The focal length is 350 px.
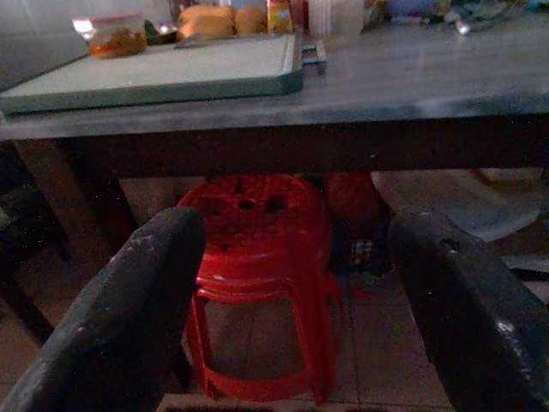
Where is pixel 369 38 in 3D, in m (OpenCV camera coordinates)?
(0.162, -0.302, 0.625)

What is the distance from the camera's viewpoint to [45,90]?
1.396ft

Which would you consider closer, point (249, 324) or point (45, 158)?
point (45, 158)

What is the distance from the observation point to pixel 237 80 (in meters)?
0.39

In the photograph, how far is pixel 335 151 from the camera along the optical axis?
38.7 centimetres

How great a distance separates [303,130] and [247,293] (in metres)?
0.35

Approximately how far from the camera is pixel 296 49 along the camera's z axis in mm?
519

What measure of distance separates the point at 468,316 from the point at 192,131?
36.4 centimetres

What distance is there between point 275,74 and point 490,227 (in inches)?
26.72

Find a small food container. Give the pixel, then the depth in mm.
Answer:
(117, 36), 553 mm

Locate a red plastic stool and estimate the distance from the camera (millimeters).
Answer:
[257,275], 607 millimeters

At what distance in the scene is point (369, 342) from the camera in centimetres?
92.2

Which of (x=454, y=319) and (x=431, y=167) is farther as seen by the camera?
(x=431, y=167)

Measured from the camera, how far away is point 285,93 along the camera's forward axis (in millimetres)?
396

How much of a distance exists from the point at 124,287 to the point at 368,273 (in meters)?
1.09

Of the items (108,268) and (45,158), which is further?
(45,158)

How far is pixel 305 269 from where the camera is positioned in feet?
2.06

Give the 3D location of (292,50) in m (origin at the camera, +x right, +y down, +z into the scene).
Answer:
(0.019, -0.230, 0.514)

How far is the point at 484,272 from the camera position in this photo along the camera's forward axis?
0.07m
